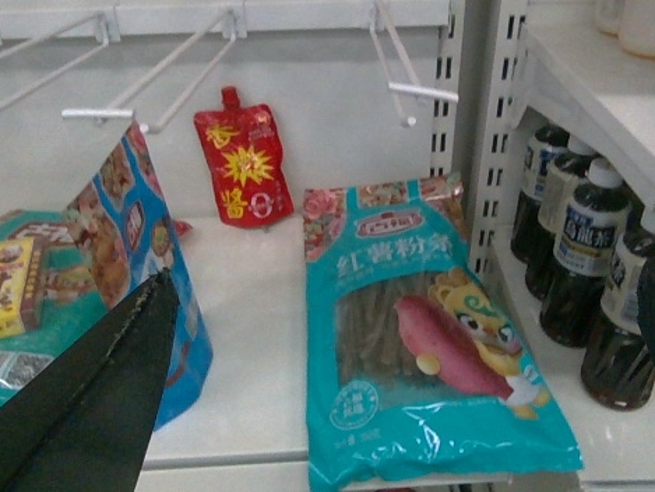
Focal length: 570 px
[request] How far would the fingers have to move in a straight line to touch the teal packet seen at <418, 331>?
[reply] ~413 mm
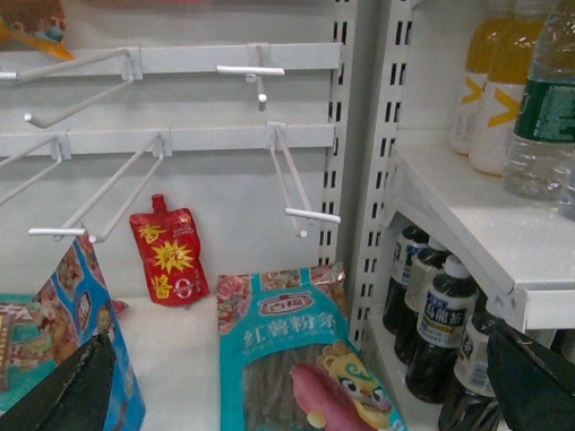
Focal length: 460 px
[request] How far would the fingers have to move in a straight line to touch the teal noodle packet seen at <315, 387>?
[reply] ~433 mm
